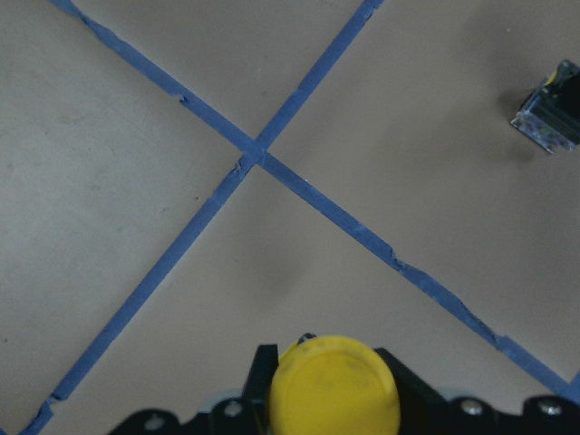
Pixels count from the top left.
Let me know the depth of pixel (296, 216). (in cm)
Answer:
It's roughly 26 centimeters from the lens.
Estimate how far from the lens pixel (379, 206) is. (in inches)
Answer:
That's 10 inches.
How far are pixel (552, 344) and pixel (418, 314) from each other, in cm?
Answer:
Estimated: 8 centimeters.
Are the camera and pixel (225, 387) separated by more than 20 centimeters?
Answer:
yes
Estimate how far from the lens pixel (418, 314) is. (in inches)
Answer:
The camera is 10 inches from pixel (418, 314).
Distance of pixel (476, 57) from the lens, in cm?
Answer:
Pixel (476, 57) sits about 26 centimeters away.
